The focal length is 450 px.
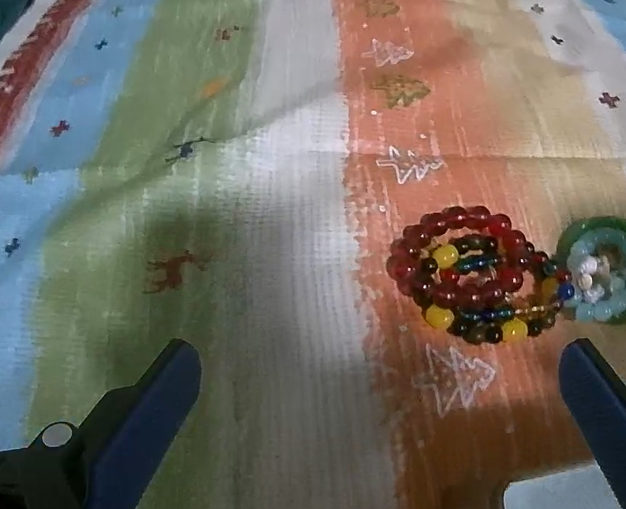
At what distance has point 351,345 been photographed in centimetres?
21.4

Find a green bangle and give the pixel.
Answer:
[614,271]

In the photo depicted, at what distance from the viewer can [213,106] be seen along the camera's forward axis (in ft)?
0.999

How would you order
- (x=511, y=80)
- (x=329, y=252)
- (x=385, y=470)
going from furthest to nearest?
1. (x=511, y=80)
2. (x=329, y=252)
3. (x=385, y=470)

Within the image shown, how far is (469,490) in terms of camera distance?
174 mm

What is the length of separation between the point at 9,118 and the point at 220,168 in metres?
0.240

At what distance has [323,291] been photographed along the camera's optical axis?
0.758 ft

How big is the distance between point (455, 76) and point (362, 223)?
161 millimetres

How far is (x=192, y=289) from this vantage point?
0.234 m

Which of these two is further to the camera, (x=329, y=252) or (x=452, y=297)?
(x=329, y=252)

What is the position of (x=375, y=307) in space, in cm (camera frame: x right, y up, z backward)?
(3.2, -2.7, -22.6)

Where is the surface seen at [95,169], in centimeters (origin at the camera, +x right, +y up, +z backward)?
(-15.4, 5.5, -28.1)

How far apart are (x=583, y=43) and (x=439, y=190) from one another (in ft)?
0.921

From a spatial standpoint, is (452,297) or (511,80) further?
(511,80)

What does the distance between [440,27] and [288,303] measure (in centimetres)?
29.9

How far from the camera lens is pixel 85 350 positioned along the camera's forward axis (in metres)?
0.215

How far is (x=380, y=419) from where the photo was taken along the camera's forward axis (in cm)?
19.3

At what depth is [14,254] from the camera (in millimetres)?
246
